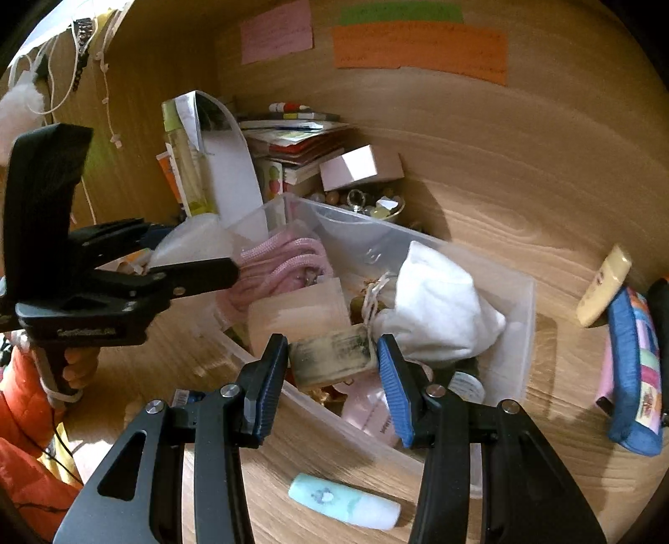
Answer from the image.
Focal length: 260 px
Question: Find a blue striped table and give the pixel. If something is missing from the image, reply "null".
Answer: null

Question: Would you say point x=316, y=436 lies more than 40 centimeters from where the camera is?
Answer: No

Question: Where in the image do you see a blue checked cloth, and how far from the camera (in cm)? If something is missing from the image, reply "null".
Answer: null

